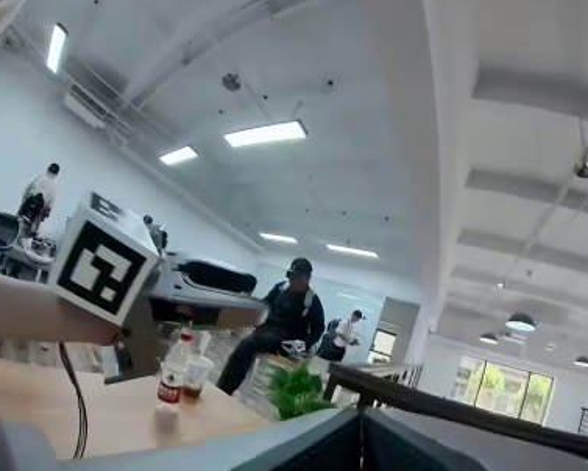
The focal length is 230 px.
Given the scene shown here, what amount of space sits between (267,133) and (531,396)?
886.4cm

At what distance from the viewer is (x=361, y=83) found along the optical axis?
258.9 centimetres

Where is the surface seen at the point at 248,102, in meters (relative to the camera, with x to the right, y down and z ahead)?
(-0.748, -2.044, 3.670)

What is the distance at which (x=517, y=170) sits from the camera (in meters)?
2.301

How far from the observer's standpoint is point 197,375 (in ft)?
2.335

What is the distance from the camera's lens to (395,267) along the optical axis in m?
5.786

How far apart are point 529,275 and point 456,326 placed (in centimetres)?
308.3

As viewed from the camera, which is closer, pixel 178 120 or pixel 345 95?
pixel 345 95

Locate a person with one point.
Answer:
[278, 318]

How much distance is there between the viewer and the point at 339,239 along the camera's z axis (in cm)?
683.2

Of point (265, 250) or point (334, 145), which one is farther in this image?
point (265, 250)

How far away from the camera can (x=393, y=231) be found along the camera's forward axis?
521.4 centimetres

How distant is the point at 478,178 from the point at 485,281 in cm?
316.6

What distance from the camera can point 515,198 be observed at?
256.9 centimetres

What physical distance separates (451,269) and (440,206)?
4507 millimetres

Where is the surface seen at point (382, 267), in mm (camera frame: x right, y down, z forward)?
(2340, 799, 5947)

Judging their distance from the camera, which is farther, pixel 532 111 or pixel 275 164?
pixel 275 164

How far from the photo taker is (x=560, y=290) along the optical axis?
3140 mm
